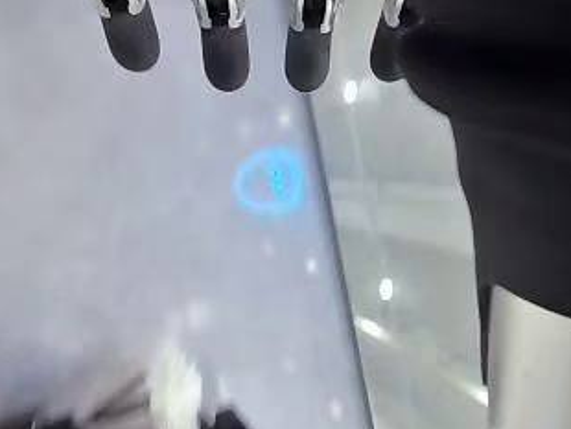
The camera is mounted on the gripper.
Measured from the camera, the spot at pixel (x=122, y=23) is 0.153 m away.
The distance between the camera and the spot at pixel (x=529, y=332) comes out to 0.085 m.
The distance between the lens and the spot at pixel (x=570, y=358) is 0.082 m.
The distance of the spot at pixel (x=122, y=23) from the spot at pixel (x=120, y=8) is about 0.006 m.
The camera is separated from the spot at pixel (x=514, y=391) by 0.094 m.
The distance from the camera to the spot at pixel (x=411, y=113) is 0.459 m.
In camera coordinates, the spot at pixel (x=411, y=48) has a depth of 0.070 m.
